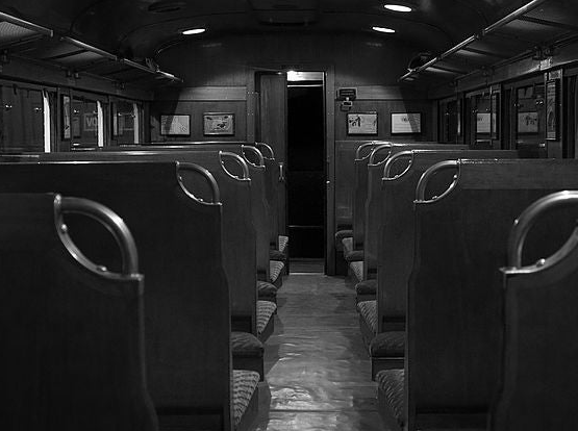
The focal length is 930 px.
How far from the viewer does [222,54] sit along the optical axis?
12575 mm

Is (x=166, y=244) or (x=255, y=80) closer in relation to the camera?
(x=166, y=244)

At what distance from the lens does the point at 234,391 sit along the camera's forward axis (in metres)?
3.65

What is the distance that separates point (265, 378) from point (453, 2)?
467 centimetres

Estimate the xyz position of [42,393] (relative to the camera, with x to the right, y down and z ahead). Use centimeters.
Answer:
(-51, 37, 193)

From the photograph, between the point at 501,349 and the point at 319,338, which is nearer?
the point at 501,349

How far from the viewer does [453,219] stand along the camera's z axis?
3.21 metres

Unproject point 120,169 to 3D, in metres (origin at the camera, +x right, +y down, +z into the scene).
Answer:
(-0.57, -0.16, 3.17)

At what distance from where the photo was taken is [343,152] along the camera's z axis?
38.5 ft

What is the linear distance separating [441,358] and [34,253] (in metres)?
1.83

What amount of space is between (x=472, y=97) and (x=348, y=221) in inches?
96.7

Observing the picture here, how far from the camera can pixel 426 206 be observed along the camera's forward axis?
3.18 meters

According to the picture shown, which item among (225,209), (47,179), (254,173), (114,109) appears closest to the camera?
(47,179)

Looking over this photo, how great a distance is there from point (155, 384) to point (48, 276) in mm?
1418

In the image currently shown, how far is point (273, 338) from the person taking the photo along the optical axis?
7.16 metres

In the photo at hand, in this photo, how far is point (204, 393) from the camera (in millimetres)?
3254

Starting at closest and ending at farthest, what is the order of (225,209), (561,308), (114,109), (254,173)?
1. (561,308)
2. (225,209)
3. (254,173)
4. (114,109)

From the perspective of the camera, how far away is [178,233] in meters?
3.23

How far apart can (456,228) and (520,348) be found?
55.3 inches

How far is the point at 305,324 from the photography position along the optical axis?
7.78 metres

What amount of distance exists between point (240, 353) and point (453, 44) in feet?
23.4

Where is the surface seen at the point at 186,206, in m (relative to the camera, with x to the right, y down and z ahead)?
(-0.35, -0.03, 3.21)
